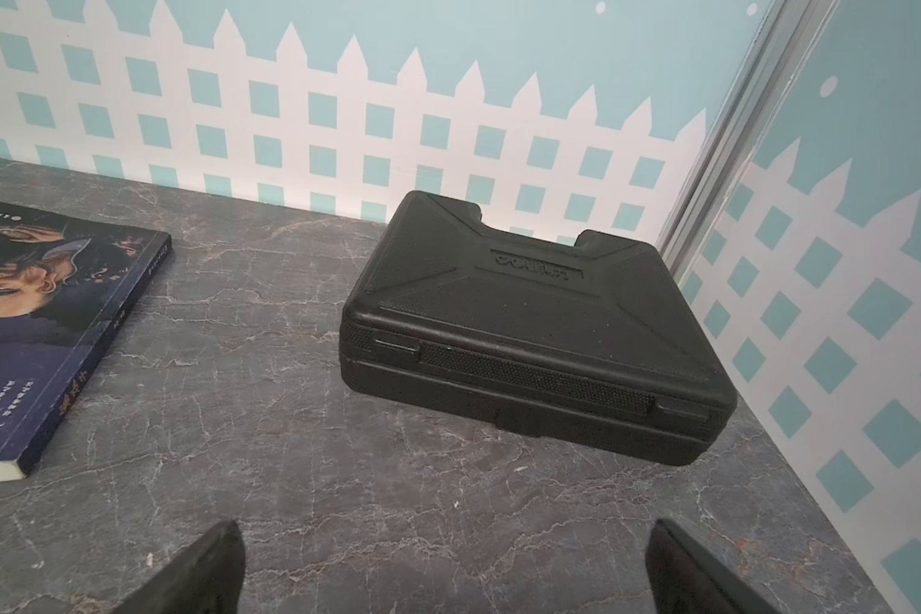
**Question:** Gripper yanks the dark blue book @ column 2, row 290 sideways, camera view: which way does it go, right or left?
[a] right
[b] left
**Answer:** [a] right

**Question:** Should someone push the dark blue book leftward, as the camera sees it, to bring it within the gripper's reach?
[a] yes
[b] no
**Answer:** [b] no

